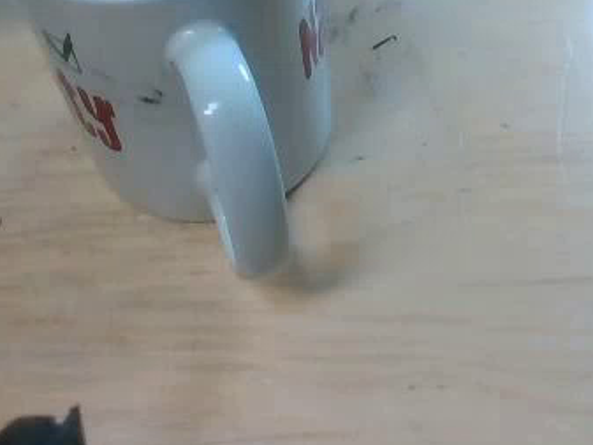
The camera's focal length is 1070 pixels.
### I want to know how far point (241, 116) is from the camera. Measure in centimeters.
25.2 cm

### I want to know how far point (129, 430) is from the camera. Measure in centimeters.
29.8 cm

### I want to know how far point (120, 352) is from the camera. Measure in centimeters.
31.3 cm

